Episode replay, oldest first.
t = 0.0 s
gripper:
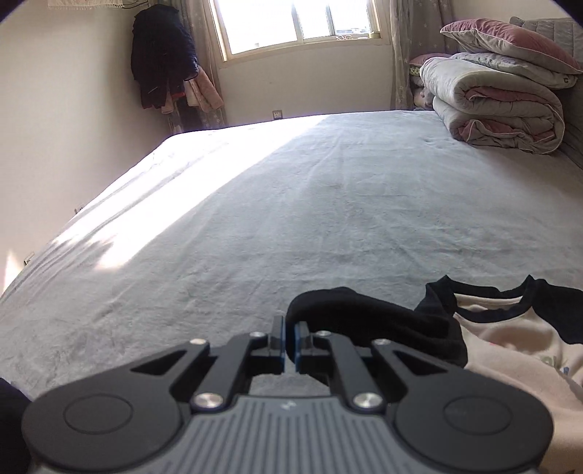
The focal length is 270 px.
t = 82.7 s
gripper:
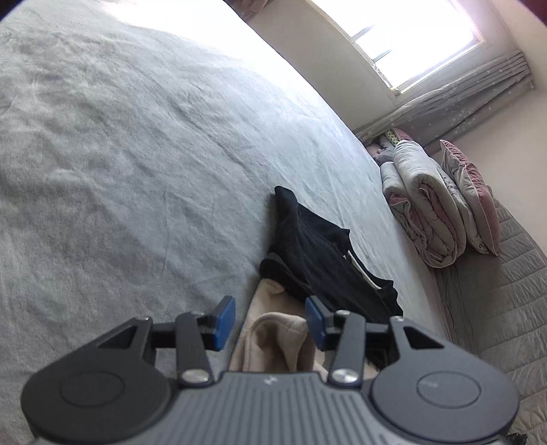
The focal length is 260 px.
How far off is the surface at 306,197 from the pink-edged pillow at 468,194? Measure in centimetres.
99.7
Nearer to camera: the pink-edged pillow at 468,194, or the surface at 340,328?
surface at 340,328
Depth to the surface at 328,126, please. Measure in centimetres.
85.3
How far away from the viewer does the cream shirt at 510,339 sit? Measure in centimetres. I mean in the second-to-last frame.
22.7
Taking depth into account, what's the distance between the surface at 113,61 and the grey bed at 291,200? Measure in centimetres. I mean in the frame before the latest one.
216.2
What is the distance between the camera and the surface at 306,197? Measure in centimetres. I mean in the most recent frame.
40.1
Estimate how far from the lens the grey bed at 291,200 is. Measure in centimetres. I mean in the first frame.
56.6
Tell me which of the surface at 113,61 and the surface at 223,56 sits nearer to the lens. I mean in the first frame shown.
surface at 113,61
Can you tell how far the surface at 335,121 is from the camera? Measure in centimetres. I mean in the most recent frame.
108.7
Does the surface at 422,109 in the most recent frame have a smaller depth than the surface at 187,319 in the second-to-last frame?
no
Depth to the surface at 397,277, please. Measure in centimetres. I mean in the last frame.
59.4
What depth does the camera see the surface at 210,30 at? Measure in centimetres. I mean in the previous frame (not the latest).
168.3
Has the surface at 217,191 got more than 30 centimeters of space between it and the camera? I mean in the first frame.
yes
